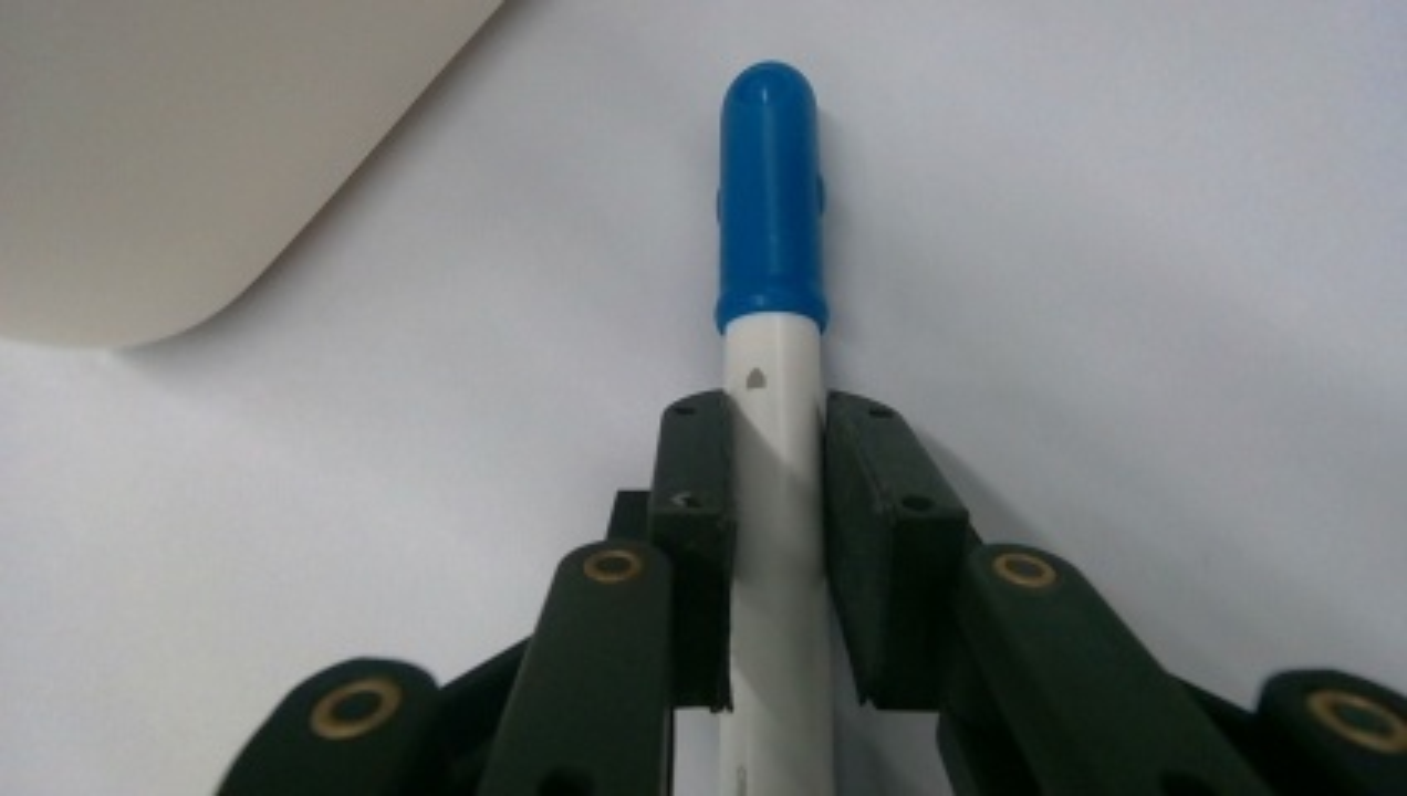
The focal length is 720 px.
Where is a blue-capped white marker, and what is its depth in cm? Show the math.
Pixel: (774, 313)
Edge pixels: (735, 429), (822, 429)
Apparent span = 822 − 735 = 87 px
Real span ≈ 1.1 cm
Depth = focal length × real span ÷ apparent span = 720 × 1.1 ÷ 87 = 9.1 cm
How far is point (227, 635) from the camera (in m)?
0.120
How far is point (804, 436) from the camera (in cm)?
9.0
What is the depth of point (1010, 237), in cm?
12.0
